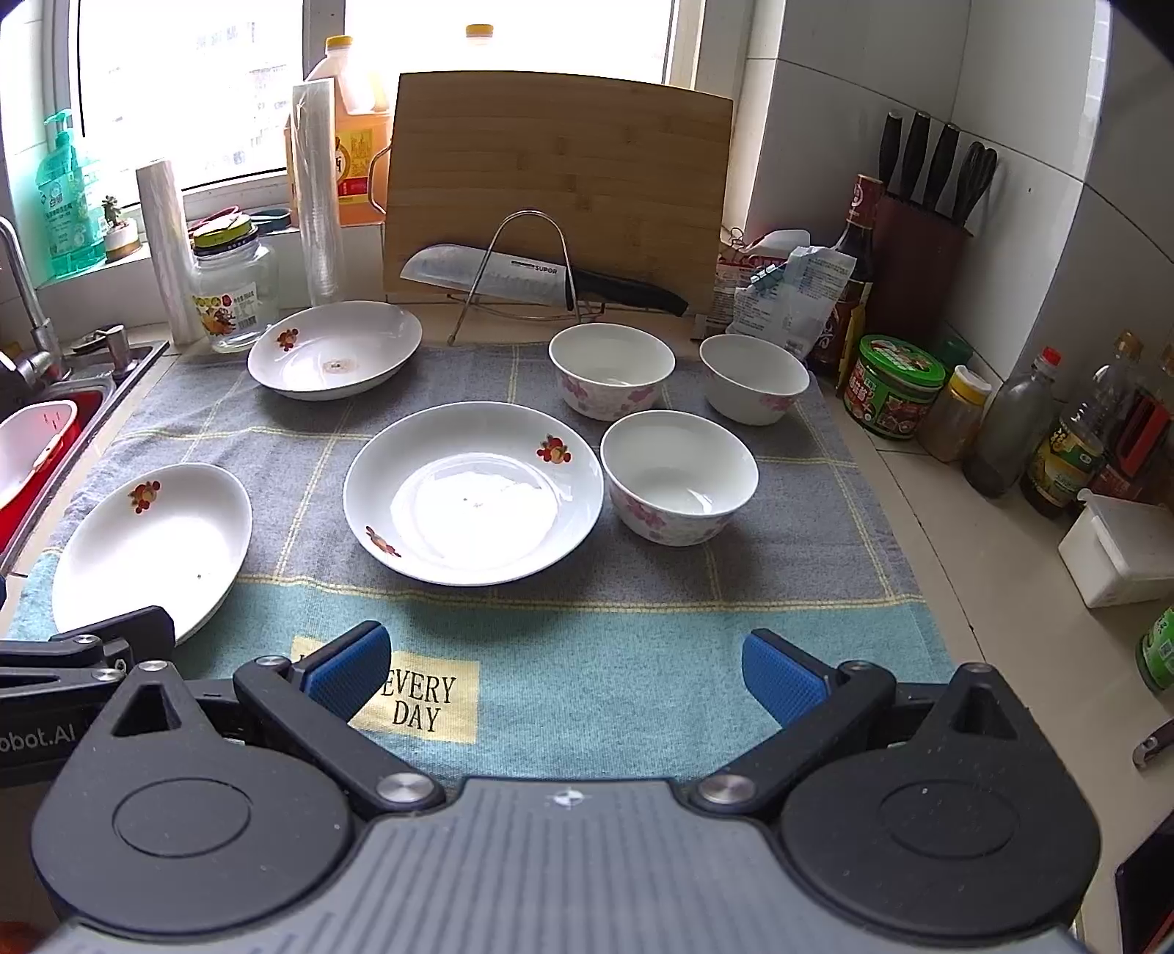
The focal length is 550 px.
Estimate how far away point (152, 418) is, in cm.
44.9
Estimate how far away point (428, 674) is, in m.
0.303
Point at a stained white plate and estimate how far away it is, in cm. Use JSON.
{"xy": [475, 492], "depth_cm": 40.6}
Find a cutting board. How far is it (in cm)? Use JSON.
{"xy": [625, 164], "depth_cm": 48.7}
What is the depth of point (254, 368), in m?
0.465
